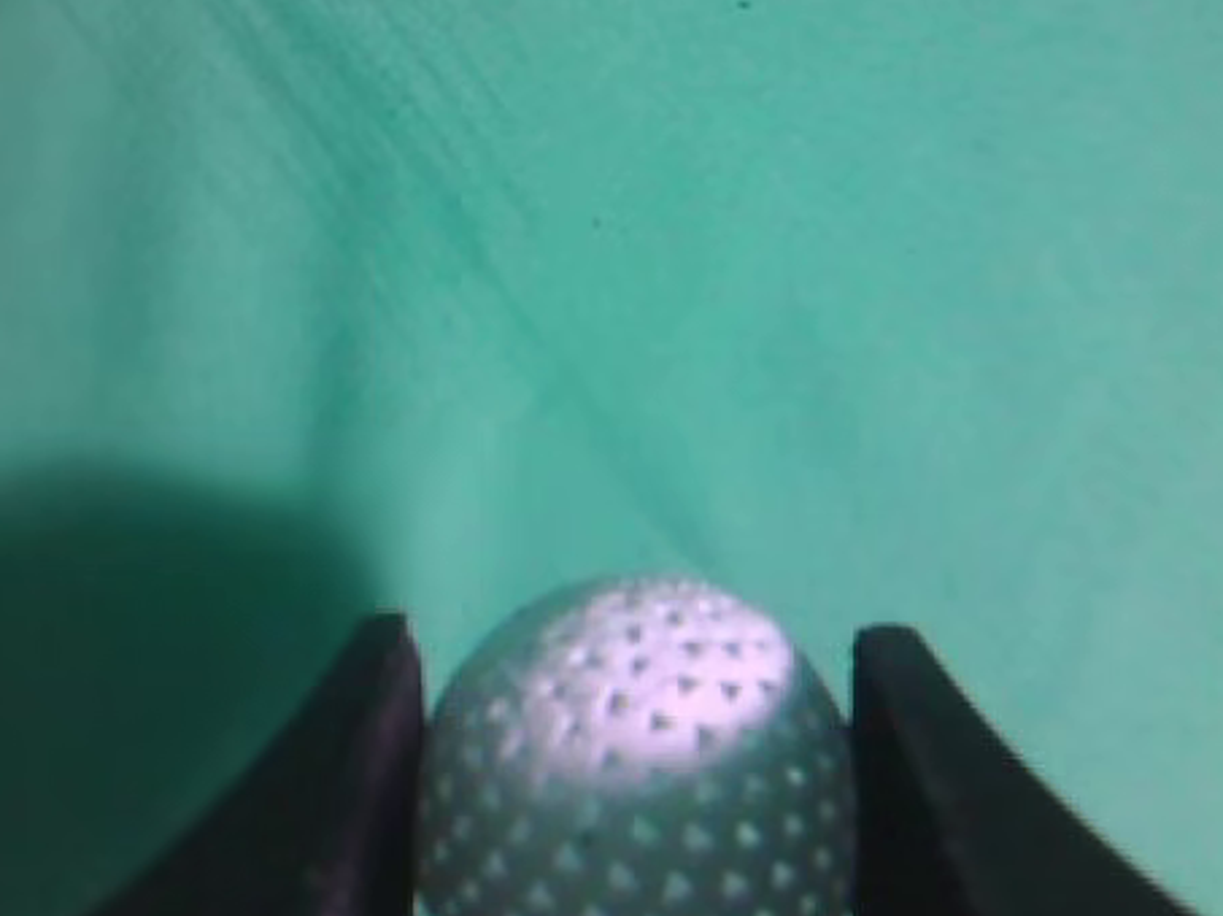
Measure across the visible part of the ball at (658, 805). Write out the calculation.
Actual size ~ 3.5 cm
Endpoints: (419, 805), (851, 805)
Size in the image = 851 - 419 = 432 px
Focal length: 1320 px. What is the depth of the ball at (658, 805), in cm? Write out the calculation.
Distance = focal length * actual size / size in the image = 1320 * 3.5 / 432 = 10.7 cm
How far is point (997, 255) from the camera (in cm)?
19.7
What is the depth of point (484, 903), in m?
0.104
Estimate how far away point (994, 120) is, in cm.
20.1
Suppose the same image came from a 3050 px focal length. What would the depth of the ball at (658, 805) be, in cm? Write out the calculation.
Distance = focal length * actual size / size in the image = 3050 * 3.5 / 432 = 24.7 cm
